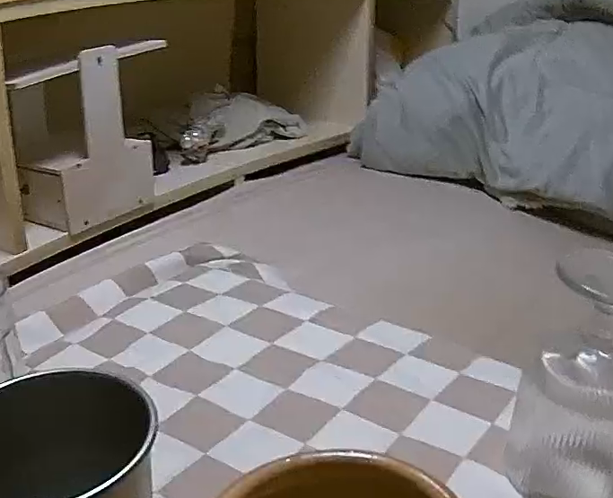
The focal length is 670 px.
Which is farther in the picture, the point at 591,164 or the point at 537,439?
the point at 591,164

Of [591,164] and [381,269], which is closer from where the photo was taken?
[381,269]

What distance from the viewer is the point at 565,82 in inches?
36.57

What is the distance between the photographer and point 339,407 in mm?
390

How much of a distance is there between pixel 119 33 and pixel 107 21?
0.106ft

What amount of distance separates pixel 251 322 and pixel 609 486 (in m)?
0.275

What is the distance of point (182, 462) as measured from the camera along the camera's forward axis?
0.344 m

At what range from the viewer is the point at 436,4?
1347 millimetres

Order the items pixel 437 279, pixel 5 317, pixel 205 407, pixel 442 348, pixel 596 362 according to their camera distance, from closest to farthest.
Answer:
pixel 5 317 → pixel 596 362 → pixel 205 407 → pixel 442 348 → pixel 437 279

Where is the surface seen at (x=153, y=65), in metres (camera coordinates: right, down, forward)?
(-0.249, -0.309, 1.056)

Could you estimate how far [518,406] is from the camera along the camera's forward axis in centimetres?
32.7

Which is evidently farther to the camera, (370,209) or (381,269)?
(370,209)

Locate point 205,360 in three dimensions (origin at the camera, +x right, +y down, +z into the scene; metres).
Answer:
(-0.068, 0.073, 0.439)

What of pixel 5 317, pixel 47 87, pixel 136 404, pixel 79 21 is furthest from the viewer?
pixel 79 21

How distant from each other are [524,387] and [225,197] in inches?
24.12

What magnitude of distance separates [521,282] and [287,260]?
26.2 cm

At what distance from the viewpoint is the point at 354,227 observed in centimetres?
82.6

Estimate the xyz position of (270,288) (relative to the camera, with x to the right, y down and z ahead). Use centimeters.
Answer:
(-2.8, 3.1, 53.3)

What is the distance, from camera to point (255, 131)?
103.0 centimetres

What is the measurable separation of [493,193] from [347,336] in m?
0.594

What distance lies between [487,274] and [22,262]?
508 mm

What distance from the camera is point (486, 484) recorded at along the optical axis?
0.325 meters

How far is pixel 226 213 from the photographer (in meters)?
0.828
